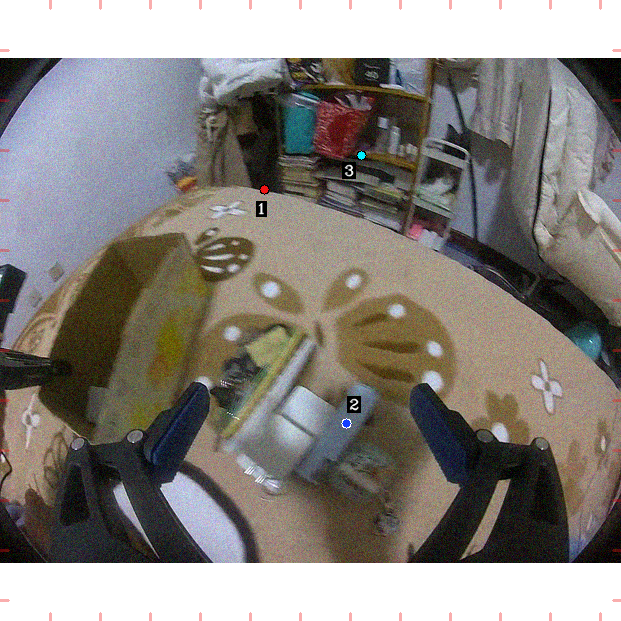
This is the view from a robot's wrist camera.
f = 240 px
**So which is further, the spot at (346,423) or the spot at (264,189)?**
the spot at (264,189)

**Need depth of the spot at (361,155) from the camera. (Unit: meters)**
0.85 m

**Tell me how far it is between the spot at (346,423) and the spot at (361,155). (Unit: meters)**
1.04 m

